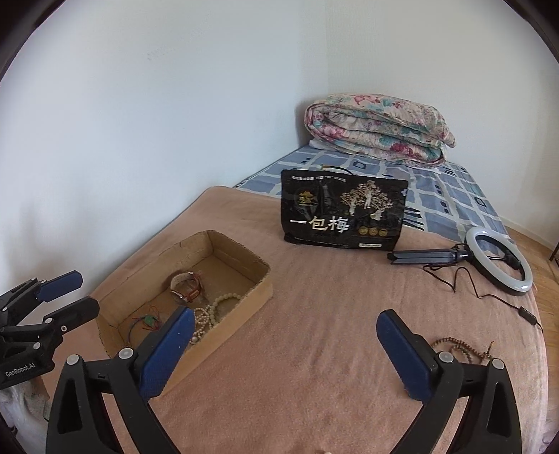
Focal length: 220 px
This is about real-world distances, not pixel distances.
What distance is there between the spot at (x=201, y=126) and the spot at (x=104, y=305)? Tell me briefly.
Just about 50.4cm.

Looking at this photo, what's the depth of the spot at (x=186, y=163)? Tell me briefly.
Estimated at 54.1cm.

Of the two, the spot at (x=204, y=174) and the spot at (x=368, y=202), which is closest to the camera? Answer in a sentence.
The spot at (x=368, y=202) is closest.

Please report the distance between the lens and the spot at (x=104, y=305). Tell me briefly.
Estimated at 25.2cm.

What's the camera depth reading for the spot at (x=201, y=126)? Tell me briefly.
54.6cm or so.

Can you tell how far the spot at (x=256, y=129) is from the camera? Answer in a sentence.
It's 77.6cm away.

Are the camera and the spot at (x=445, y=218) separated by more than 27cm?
Yes.

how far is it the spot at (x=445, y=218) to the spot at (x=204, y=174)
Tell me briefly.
Just about 74.2cm.

